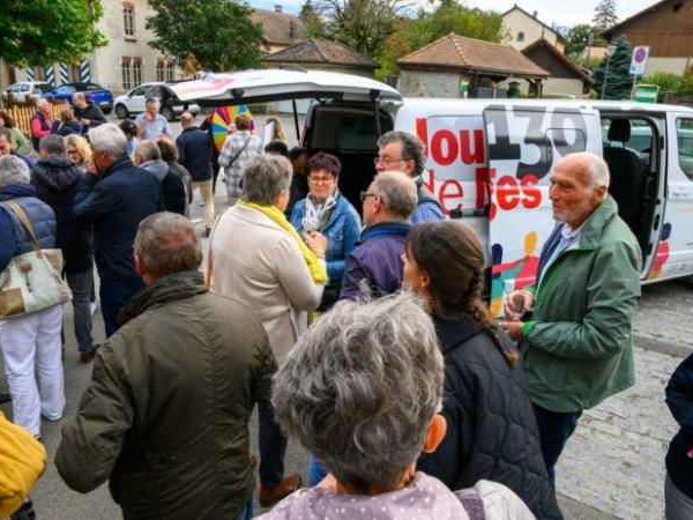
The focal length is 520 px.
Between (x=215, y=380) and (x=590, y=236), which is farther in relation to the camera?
(x=590, y=236)

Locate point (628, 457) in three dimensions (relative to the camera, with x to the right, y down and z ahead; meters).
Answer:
(1.86, 1.30, 3.48)

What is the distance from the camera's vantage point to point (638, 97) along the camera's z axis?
1511 cm

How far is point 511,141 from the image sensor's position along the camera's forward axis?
423cm

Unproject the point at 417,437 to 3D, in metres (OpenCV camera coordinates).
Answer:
(0.14, 0.34, 1.00)

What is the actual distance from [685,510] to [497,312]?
8.60ft

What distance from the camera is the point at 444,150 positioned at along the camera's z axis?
4.28 m

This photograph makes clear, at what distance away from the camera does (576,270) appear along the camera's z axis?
2.40 meters

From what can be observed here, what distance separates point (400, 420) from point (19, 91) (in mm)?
32743

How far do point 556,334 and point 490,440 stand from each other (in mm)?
1028

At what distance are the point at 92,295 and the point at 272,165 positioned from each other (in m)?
3.29

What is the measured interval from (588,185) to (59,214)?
361 centimetres

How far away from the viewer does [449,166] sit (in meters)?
4.29

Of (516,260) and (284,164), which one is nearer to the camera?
(284,164)

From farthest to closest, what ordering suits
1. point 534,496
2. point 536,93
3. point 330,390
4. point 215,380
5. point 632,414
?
point 536,93 → point 632,414 → point 215,380 → point 534,496 → point 330,390

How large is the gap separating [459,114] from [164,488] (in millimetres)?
3499

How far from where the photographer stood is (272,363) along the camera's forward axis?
215cm

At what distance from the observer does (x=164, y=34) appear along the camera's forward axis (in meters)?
36.4

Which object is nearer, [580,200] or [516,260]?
[580,200]

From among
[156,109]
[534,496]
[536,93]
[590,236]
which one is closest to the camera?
[534,496]

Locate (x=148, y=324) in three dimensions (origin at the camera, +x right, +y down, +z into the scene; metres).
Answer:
(-0.70, 0.23, 1.84)

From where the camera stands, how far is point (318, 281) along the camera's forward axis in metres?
2.86

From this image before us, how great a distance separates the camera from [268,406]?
2586 millimetres
